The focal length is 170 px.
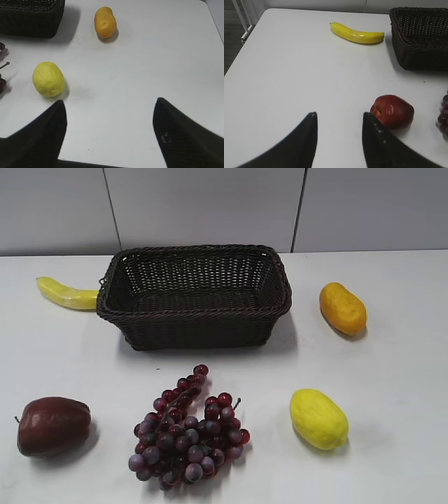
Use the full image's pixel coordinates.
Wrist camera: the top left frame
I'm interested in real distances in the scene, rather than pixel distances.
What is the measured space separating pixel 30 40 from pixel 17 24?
2.04 inches

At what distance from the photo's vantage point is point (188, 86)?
402mm

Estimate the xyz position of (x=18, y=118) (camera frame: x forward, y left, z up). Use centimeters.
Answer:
(34.0, 18.5, -7.9)

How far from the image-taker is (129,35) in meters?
0.50

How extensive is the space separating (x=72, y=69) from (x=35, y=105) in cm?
11.5

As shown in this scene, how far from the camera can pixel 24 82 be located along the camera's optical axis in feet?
1.27

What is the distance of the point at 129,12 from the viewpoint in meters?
0.56

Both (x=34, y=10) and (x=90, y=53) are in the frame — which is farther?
(x=90, y=53)

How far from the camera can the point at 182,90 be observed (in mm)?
395

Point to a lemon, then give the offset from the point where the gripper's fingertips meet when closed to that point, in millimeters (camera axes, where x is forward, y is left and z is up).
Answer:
(47, 79), offset (206, 121, 22)

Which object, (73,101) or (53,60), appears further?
(53,60)

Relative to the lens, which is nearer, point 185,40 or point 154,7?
point 185,40

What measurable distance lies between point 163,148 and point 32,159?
0.07 meters

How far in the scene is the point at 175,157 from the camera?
90 mm

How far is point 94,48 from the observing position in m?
0.46

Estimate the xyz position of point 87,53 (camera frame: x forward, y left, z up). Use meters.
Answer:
(0.448, 0.066, 0.063)

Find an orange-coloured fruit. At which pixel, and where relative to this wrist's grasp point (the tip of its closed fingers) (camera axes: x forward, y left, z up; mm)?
(105, 22), offset (331, 19, 170)

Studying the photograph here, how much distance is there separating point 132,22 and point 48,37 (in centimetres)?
25.3

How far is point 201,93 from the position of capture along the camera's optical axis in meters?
0.39
